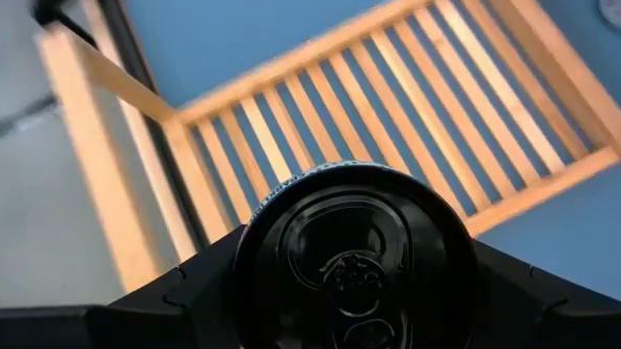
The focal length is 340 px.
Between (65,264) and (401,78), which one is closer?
(401,78)

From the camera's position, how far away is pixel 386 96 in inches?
13.53

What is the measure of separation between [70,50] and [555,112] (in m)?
0.404

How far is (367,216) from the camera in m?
0.077

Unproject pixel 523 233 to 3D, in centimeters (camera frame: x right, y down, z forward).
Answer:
(19.1, 5.2, 29.6)

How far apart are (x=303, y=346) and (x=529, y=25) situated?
0.388 meters

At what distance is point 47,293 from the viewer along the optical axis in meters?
1.289

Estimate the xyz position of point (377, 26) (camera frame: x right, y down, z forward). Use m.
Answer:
(0.071, -0.156, 0.356)

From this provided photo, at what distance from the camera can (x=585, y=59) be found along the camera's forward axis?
1.066 feet

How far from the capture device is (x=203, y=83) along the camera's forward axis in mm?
389

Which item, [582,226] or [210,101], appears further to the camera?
[210,101]

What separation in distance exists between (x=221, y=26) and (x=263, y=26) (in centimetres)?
5.2

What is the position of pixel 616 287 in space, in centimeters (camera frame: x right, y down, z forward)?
(25.6, 9.4, 27.4)

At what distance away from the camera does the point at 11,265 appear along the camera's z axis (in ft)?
4.395

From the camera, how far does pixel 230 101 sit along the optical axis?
36.5 cm

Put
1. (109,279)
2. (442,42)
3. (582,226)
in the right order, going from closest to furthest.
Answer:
(582,226) < (442,42) < (109,279)

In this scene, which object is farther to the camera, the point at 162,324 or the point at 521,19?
the point at 521,19

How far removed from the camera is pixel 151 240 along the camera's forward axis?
192 mm

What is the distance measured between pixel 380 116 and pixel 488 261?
278mm

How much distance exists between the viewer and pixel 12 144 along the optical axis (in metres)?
1.443

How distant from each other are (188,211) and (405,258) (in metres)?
0.317

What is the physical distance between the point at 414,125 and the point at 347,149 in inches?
2.79

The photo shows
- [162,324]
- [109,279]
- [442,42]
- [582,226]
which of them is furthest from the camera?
[109,279]
